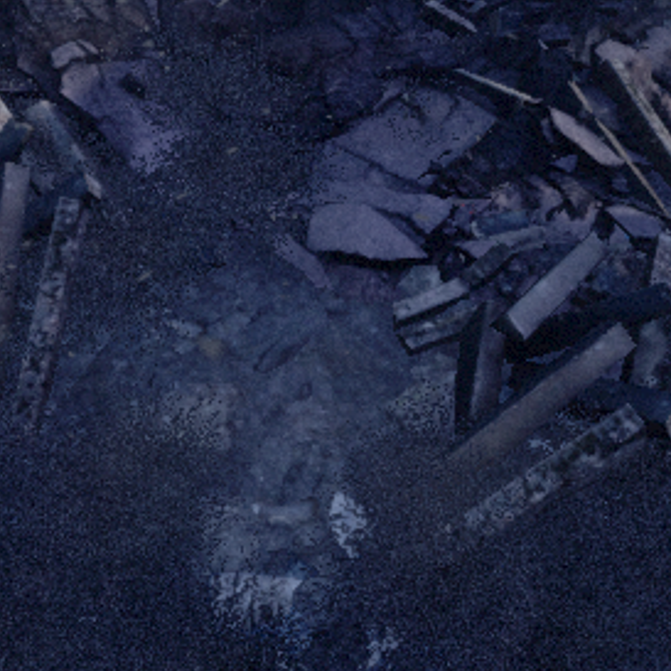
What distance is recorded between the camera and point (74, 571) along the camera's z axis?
406 centimetres

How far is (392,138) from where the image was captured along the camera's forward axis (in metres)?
6.26

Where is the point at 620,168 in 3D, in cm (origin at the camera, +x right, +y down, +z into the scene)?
(230, -135, 610)

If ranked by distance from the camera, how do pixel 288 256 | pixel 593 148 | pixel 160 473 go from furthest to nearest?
pixel 593 148 > pixel 288 256 > pixel 160 473

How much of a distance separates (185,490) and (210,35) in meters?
4.42

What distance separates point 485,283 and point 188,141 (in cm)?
260

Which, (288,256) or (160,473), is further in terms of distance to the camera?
(288,256)

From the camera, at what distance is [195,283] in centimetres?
543

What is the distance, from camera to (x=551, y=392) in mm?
4550

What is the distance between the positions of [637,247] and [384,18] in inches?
132

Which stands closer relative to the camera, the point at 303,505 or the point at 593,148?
the point at 303,505

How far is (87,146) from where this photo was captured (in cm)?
605

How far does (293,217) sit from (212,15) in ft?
8.75

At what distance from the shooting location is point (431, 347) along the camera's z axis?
5187mm

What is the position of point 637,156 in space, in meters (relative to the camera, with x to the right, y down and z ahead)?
(2.53, -1.51, 6.31)

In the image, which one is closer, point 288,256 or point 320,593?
point 320,593

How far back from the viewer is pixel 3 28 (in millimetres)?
6550

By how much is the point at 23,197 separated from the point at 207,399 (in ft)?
6.25

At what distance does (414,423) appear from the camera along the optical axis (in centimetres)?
478

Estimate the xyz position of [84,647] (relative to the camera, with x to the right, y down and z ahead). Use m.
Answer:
(-1.06, 1.26, 3.79)

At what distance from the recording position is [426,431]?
4.61 m

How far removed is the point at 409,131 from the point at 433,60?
0.84m

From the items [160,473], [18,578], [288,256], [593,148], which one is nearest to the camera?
[18,578]
